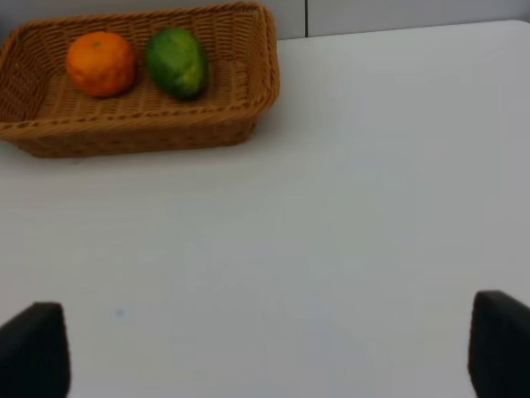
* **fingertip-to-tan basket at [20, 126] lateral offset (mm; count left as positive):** 208
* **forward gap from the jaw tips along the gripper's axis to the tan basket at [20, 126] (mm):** 371
